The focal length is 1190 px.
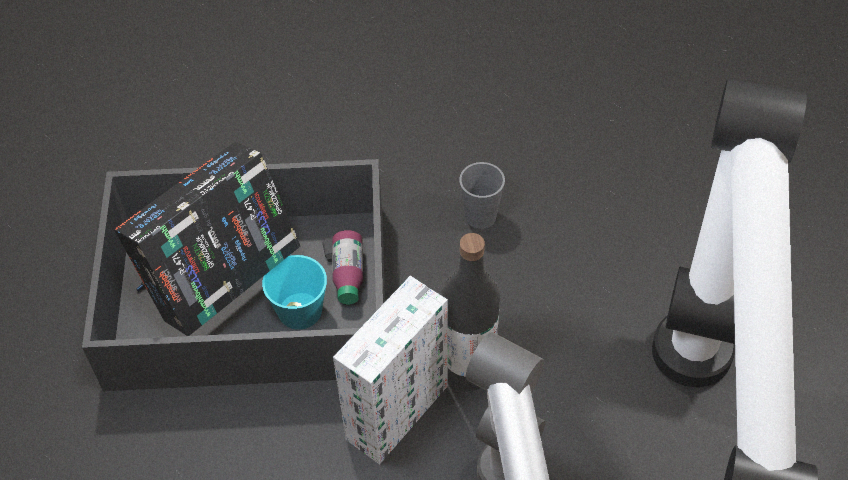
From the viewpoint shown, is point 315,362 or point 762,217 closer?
point 762,217

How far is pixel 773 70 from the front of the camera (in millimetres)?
2017

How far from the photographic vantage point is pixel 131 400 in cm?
166.8

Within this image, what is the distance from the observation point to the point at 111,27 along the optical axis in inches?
82.82

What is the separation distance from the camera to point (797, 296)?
175.1cm

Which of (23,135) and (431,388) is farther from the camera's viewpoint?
(23,135)

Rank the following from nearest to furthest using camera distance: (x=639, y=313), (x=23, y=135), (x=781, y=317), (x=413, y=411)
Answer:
1. (x=781, y=317)
2. (x=413, y=411)
3. (x=639, y=313)
4. (x=23, y=135)

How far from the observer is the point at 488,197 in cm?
175.4

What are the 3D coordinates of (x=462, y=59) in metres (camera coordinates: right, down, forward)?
(0.066, -0.309, 2.044)

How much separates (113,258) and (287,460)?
1.310 feet

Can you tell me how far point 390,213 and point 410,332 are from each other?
42.0cm

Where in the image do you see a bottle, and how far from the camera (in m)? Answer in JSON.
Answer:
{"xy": [469, 309], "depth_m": 1.509}

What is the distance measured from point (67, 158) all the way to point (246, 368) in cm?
53.5

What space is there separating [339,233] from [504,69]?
463 mm

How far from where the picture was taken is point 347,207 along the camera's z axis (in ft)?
6.025

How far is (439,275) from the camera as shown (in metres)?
1.783

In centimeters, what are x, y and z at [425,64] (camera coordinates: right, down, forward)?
(0.3, -30.0, 203.9)

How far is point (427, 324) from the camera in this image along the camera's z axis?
1478 millimetres
